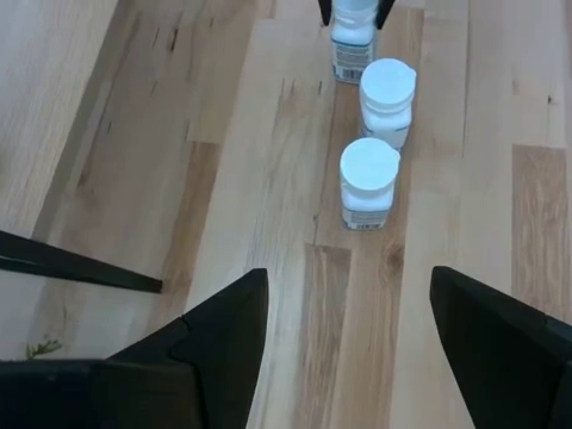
**Tell me how much farther the gripper must advance to line up with the white labelled bottle at pixel column 353, row 24. Roughly is fine. Spell it out.**
Twenty-five centimetres.

**tool tip to the chunky white bottle at pixel column 370, row 165, in tool frame
Roughly is fine. Spell it out.**
Right by three centimetres; up by zero centimetres; forward by fifteen centimetres.

**how much do we translate the arm in the plane normal to the approach direction to target the white labelled bottle at pixel column 353, row 24
Roughly is fine. Spell it out.**
Right by two centimetres; up by ten centimetres.

